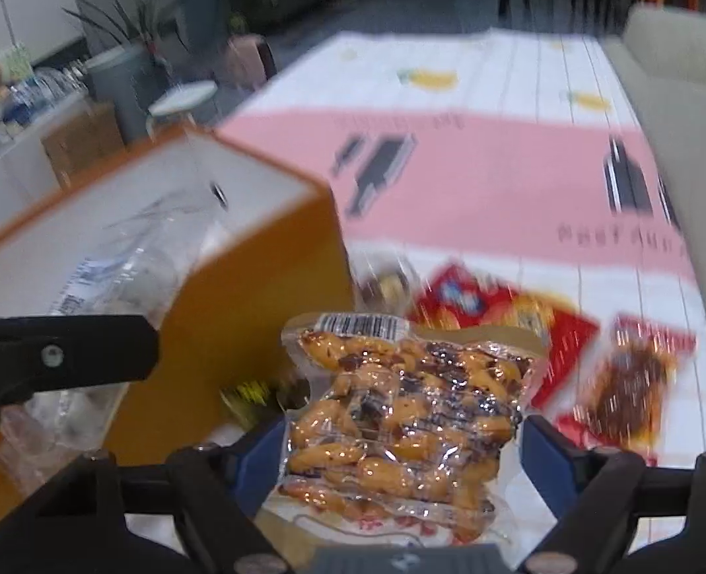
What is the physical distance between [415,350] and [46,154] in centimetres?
181.3

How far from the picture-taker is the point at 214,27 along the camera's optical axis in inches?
105.73

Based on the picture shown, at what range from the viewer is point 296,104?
28.04 inches

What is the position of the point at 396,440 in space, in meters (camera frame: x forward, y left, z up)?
(0.122, -0.011, -0.039)

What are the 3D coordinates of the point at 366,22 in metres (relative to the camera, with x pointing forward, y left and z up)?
(2.884, -0.051, 1.704)

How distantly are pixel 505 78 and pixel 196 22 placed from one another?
98.17 inches

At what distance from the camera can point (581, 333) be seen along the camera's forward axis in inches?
11.56

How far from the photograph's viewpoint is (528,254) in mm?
388

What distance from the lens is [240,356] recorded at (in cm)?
28.7

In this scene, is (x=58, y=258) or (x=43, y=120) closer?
(x=58, y=258)

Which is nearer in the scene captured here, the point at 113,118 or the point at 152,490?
the point at 152,490

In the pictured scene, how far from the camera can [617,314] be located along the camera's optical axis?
0.322 meters

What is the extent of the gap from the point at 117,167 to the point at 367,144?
0.967 ft

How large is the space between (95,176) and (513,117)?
48.9 cm

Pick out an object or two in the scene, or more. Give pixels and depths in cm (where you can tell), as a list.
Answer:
- small round sweet (386, 284): 33.9 cm
- red-edged jerky pack (633, 384): 26.7 cm
- checked tablecloth (481, 178): 48.2 cm
- red snack bag (501, 317)

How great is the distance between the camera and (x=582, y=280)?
35.6 cm

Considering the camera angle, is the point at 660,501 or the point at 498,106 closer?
the point at 660,501

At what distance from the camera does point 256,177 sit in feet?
1.160
